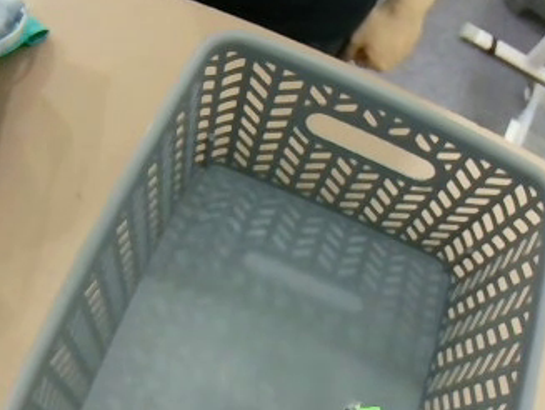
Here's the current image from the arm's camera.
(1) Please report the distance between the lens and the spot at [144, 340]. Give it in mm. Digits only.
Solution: 357
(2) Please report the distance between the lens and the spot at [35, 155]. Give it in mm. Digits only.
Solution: 403
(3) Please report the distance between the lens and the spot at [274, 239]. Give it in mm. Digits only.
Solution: 405
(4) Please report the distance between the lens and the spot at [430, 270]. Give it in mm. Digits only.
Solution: 417
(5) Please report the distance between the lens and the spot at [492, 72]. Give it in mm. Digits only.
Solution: 1744
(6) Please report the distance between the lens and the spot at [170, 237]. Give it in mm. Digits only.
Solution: 391
